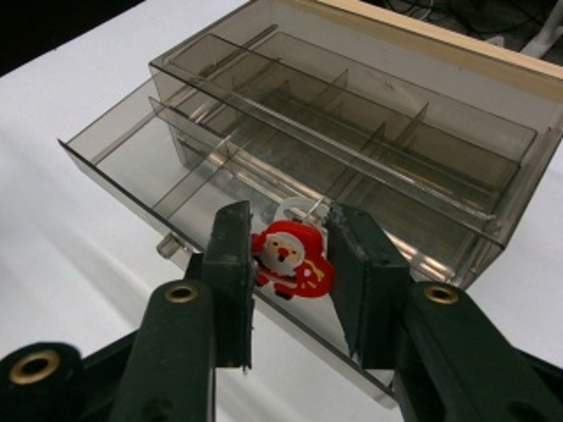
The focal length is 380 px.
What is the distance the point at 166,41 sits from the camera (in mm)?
458

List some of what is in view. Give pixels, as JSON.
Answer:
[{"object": "drawer", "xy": [141, 166]}]

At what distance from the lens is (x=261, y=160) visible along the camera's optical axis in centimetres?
24.0

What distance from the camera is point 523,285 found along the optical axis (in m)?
0.266

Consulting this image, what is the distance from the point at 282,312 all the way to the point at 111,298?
0.533 ft

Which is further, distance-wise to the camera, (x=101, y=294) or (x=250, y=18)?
(x=250, y=18)

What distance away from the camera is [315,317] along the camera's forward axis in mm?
243

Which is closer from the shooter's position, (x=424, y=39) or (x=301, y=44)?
(x=424, y=39)

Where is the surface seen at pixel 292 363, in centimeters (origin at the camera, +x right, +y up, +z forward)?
(0.7, -9.5, 23.9)

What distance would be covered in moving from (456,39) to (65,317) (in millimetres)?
500

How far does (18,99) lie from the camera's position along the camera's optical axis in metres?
0.401

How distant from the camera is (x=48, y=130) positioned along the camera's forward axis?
1.214 ft

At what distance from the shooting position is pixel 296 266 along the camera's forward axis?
0.092 meters

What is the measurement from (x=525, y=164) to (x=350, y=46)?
16.4cm

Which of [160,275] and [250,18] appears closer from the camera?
[160,275]

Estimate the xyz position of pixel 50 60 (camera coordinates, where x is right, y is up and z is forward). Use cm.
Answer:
(-27.9, 18.1, 44.1)

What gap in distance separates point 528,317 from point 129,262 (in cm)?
27.6

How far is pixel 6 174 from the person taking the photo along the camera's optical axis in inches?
13.26
